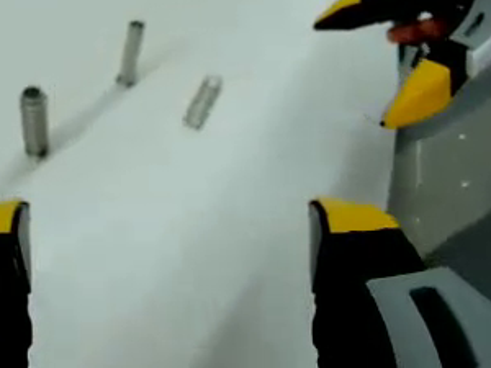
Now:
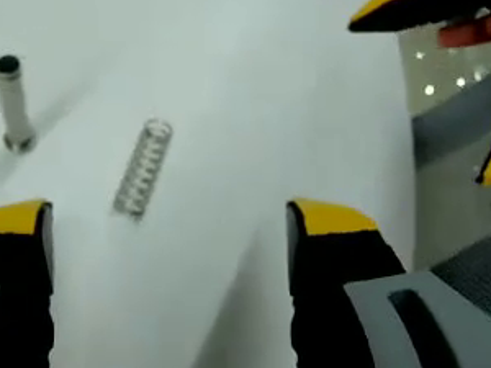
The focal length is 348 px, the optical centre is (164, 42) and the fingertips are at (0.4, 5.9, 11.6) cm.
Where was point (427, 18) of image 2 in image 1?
[374, 20]
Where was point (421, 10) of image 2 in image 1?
[370, 14]
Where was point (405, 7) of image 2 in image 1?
[355, 12]
